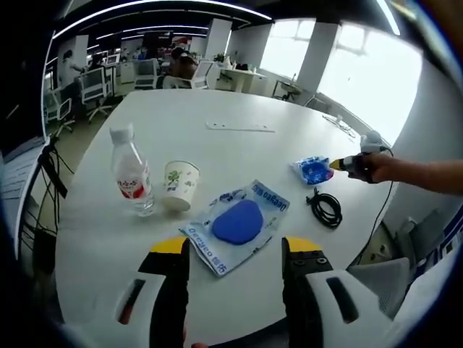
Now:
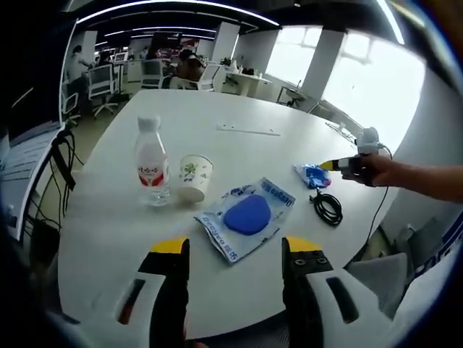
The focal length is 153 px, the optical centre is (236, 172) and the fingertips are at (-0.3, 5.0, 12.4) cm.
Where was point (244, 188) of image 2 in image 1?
[235, 193]
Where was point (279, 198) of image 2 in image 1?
[272, 202]
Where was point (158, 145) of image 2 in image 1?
[134, 156]
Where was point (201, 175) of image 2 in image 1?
[185, 183]
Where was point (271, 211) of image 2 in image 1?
[263, 217]
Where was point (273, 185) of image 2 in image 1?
[266, 189]
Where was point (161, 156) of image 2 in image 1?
[139, 167]
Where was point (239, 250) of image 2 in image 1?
[228, 262]
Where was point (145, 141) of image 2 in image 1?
[121, 153]
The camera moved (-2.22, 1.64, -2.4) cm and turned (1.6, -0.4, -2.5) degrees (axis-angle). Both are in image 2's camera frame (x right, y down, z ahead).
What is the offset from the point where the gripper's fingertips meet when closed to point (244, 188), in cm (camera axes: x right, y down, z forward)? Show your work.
Same point in image 1: (235, 193)
Lens distortion: small
Corrected for the turn = (235, 193) rotated by (-1.6, 0.4, 2.5) degrees = (235, 197)
Disparity in x = 235 − 244 = -9 px, too small to triangulate
Depth ≈ 34.5 cm
Right of the camera = (x − centre x) × depth ÷ focal length = (244 − 236) × 34.5 ÷ 153 = 1.8 cm
Down from the camera = (y − centre y) × depth ÷ focal length = (188 − 172) × 34.5 ÷ 153 = 3.6 cm
From the fingertips = (right, down, depth) − fingertips = (1.8, 3.6, 34.5) − (-0.3, 5.0, 12.4) = (2.1, -1.4, 22.1) cm
Between the fingers? no
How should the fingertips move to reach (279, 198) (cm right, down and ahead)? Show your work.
Same point in image 1: (272, 202)
Lens distortion: small
Corrected for the turn = (272, 202) rotated by (-1.6, 0.4, 2.5) degrees = (272, 208)
Disparity in y = 208 − 198 = 10 px
Pixels from centre = 208 − 172 = 36 px
Depth = (focal length × move down − pixels from centre × move ahead) ÷ disparity = (153 × 1.64 − 36 × (-2.4)) ÷ 10 = (250.92 − (-86.4)) ÷ 10 = 337.32 ÷ 10 = 33.7 cm
Right of the camera ≈ 9.9 cm
Down from the camera ≈ 5.9 cm
From the fingertips = (right, down, depth) − fingertips = (9.9, 5.9, 33.7) − (-0.3, 5.0, 12.4) = (10.2, 0.9, 21.3) cm
Between the fingers? no
